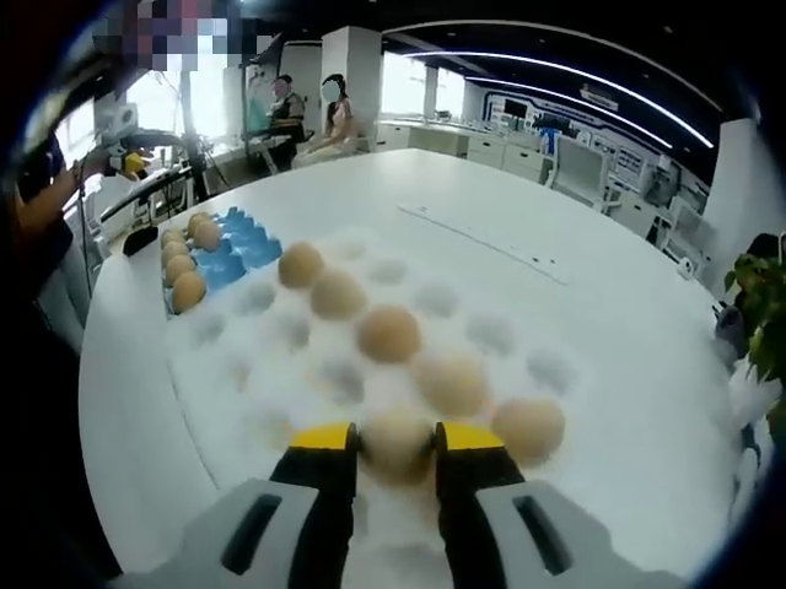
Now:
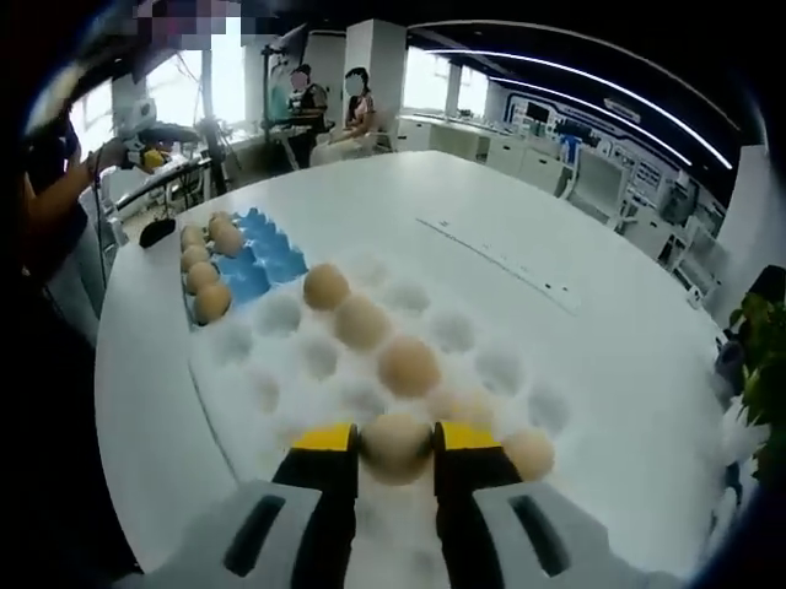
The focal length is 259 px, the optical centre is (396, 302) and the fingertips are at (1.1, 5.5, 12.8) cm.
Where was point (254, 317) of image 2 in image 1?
[229, 300]
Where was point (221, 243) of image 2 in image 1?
[200, 238]
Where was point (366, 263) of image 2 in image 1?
[344, 243]
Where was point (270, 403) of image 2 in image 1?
[243, 381]
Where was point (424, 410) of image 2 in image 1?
[409, 378]
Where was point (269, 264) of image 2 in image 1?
[245, 252]
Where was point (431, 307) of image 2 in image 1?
[414, 280]
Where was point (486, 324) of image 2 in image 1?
[475, 295]
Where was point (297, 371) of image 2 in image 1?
[270, 346]
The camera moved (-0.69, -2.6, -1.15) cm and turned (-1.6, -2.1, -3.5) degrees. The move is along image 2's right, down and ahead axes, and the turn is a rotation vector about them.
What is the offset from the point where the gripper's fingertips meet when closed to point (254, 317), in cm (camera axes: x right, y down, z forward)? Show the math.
In image 1: (229, 300)
Lens distortion: too large to triangulate
Depth ≈ 18.3 cm
Right of the camera ≈ -11.2 cm
Down from the camera ≈ 1.2 cm
From the fingertips = (right, down, depth) − fingertips = (-11.2, 1.2, 18.3) − (1.1, 5.5, 12.8) = (-12.3, -4.3, 5.5) cm
Between the fingers? no
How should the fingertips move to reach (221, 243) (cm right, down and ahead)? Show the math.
In image 1: (200, 238)
Lens distortion: too large to triangulate
Depth ≈ 23.0 cm
Right of the camera ≈ -19.1 cm
Down from the camera ≈ -6.4 cm
From the fingertips = (right, down, depth) − fingertips = (-19.1, -6.4, 23.0) − (1.1, 5.5, 12.8) = (-20.2, -11.9, 10.2) cm
Between the fingers? no
